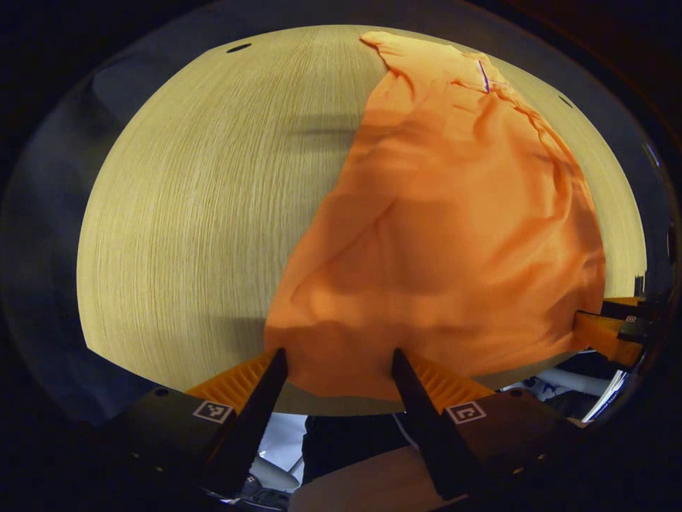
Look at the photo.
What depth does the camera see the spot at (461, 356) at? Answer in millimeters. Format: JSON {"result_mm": 119}
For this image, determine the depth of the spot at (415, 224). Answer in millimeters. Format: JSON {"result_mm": 134}
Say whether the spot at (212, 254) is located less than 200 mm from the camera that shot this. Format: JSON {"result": true}
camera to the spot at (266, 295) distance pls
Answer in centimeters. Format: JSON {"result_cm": 14.0}
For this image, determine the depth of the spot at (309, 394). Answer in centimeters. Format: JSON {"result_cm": 13.5}
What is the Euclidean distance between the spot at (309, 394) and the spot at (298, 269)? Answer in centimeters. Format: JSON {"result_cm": 10.4}
